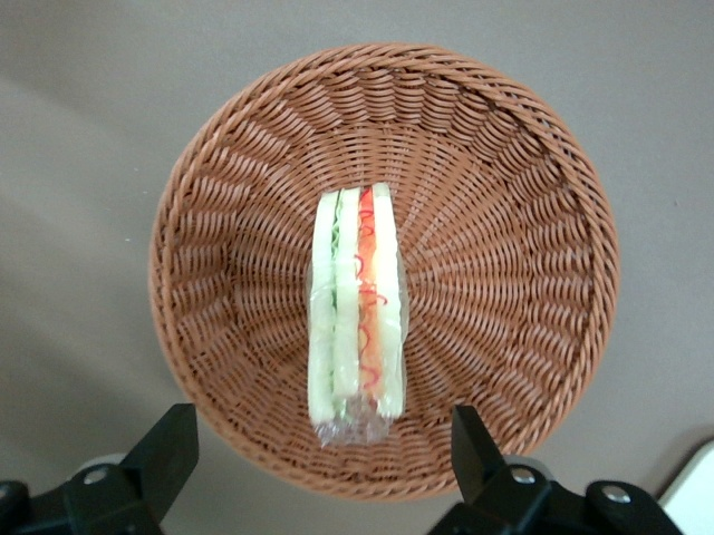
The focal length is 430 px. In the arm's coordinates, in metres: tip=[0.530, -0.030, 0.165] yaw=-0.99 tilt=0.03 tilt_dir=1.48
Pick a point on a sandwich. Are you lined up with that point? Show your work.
Sandwich: at (357, 312)
Going straight down, the gripper lands at: (337, 365)
Offset right in the picture ≈ 0.010 m
Offset up in the picture ≈ 0.022 m
Picture right, in the arm's axes = (cos(yaw), sin(yaw)) = (cos(-0.99), sin(-0.99)) = (0.549, -0.836)
Picture up, in the arm's axes = (-sin(yaw), cos(yaw)) = (0.836, 0.549)
Move = offset right × picture right + offset up × picture up = 0.010 × (0.549, -0.836) + 0.022 × (0.836, 0.549) = (0.024, 0.004) m
New position = tip + move = (0.530, -0.030) + (0.024, 0.004) = (0.554, -0.026) m
Length of the move = √(0.024² + 0.004²) = 0.024 m
Lined up (within 0.02 m)? 0.024 ≥ 0.02, so no
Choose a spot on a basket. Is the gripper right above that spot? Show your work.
Basket: at (502, 223)
Going straight down, the gripper lands at: (337, 365)
Offset right in the picture ≈ 0.109 m
Offset up in the picture ≈ 0.065 m
Picture right, in the arm's axes = (cos(yaw), sin(yaw)) = (cos(-0.99), sin(-0.99)) = (0.549, -0.836)
Picture up, in the arm's axes = (-sin(yaw), cos(yaw)) = (0.836, 0.549)
Move = offset right × picture right + offset up × picture up = 0.109 × (0.549, -0.836) + 0.065 × (0.836, 0.549) = (0.114, -0.055) m
New position = tip + move = (0.530, -0.030) + (0.114, -0.055) = (0.644, -0.085) m
Length of the move = √(0.114² + (-0.055)²) = 0.127 m
Lined up (within 0.02 m)? 0.127 ≥ 0.02, so no
